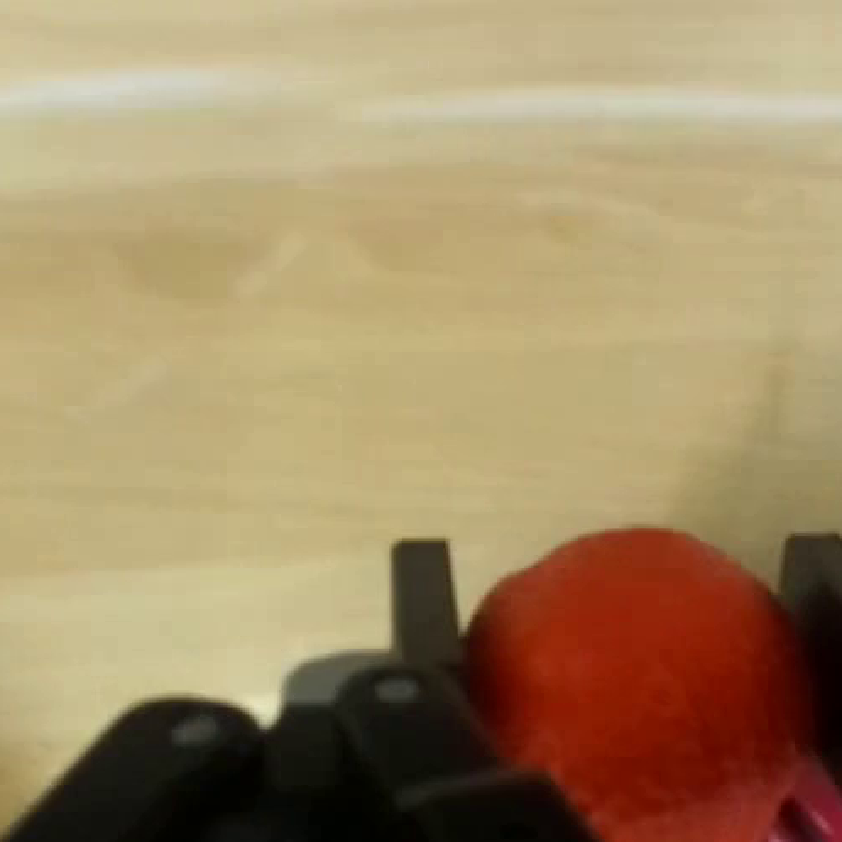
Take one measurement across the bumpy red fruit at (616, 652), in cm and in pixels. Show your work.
Real span ~ 4.0 cm
Opposite edges: (531, 568), (775, 809)
Span in pixels = sqrt((775 - 531)**2 + (809 - 568)**2) = 343 px
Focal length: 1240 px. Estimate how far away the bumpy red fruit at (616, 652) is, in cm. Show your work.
Depth = focal length * real span / span in pixels = 1240 * 4.0 / 343 = 14.5 cm
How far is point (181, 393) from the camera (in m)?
0.280
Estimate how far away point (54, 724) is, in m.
0.312
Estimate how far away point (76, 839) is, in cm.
10.1
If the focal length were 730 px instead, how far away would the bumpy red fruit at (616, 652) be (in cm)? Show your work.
Depth = focal length * real span / span in pixels = 730 * 4.0 / 343 = 8.5 cm
